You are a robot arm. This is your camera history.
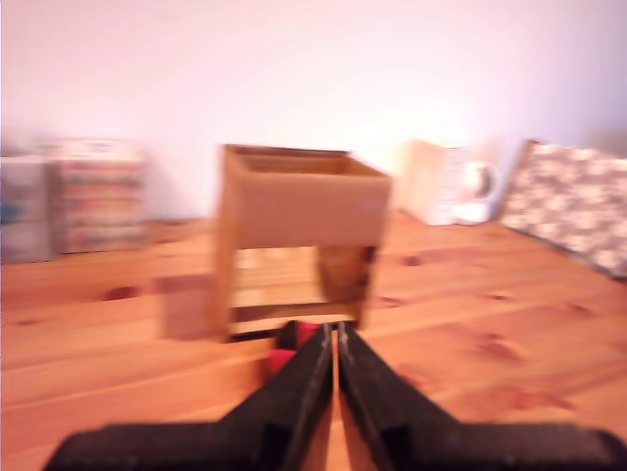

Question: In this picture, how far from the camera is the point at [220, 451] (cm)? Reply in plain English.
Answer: Close to 5.5 cm.

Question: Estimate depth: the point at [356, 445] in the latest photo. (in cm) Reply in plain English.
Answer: It's roughly 9.2 cm from the lens.

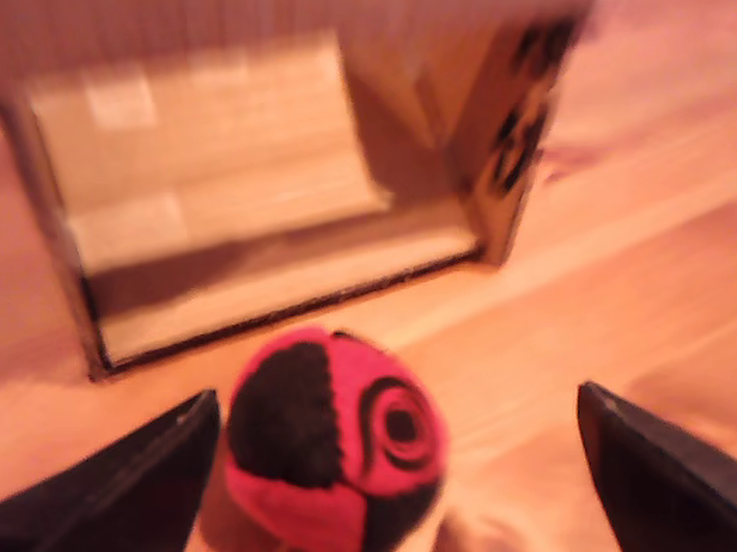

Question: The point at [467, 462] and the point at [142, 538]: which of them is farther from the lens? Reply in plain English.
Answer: The more distant is the point at [467, 462].

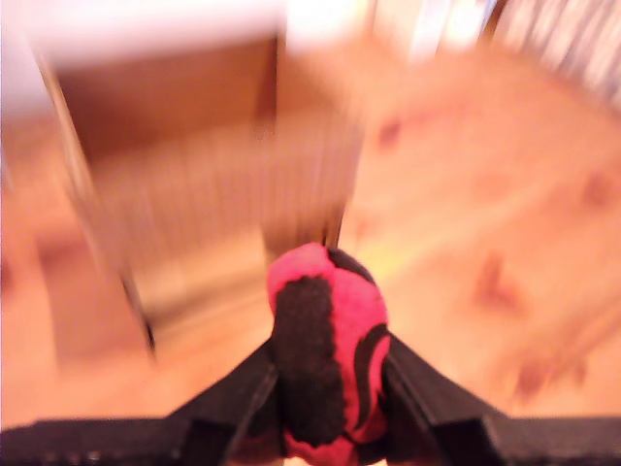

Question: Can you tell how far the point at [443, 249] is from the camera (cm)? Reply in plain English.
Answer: Roughly 43.0 cm from the viewpoint.

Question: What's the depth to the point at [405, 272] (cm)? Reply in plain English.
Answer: 40.8 cm, roughly.

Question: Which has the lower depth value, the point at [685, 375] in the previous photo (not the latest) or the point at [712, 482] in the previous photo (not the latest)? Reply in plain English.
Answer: The point at [712, 482] in the previous photo (not the latest) is closest.

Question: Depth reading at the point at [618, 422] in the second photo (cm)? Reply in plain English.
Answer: About 10.8 cm.

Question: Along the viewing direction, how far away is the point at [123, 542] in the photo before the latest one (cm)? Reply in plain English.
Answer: It's about 9.2 cm away.

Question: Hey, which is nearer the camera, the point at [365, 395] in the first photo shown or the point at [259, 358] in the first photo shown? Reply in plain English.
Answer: The point at [365, 395] in the first photo shown, by the look of it.

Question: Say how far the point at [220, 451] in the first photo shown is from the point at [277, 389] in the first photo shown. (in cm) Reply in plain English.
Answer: About 3.5 cm.

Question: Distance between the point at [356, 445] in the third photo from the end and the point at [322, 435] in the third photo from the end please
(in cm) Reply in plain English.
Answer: Somewhere around 0.8 cm.

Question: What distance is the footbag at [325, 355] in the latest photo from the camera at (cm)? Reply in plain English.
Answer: 8.9 cm.

